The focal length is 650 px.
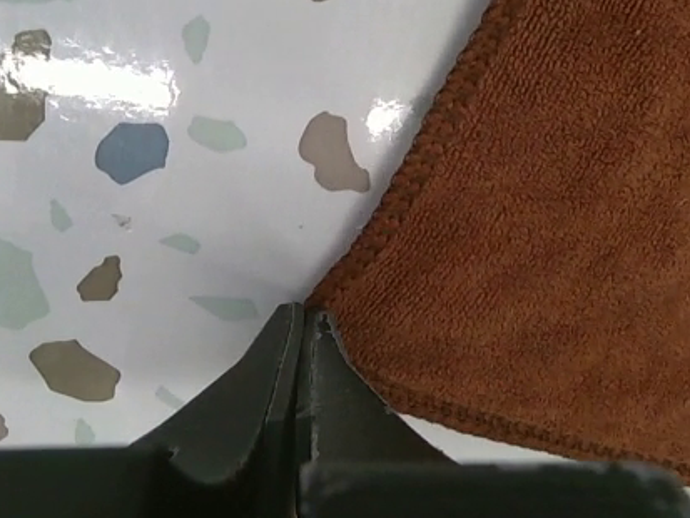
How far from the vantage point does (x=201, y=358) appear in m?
0.156

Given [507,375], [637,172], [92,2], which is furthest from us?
[507,375]

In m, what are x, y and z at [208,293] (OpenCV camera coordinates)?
(-0.031, 0.008, 0.147)

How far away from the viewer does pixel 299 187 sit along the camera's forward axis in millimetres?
137

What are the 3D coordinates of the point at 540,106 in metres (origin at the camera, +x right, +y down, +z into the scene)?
(0.039, -0.031, 0.129)

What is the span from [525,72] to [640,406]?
0.309 ft

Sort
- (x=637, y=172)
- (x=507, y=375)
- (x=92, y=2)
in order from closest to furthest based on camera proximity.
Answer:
(x=92, y=2)
(x=637, y=172)
(x=507, y=375)

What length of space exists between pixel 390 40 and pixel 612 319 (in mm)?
83

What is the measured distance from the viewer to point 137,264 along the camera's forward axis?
0.467 feet

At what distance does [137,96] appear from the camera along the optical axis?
4.91 inches

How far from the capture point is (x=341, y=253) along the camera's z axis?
0.145 metres

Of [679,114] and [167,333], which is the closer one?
[679,114]

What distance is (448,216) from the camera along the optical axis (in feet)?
0.457

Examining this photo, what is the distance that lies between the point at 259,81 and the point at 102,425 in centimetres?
9.5

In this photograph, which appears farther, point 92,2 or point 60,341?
point 60,341

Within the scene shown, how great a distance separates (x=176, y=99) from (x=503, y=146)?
0.067 metres

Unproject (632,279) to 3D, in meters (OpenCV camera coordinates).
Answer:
(0.065, 0.005, 0.148)

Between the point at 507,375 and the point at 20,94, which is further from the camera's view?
the point at 507,375

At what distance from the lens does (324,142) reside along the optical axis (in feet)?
0.436

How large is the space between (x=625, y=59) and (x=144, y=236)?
0.105 metres

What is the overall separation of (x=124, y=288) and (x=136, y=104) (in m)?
0.042

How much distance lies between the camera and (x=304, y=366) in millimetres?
106

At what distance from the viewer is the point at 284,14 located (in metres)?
0.120
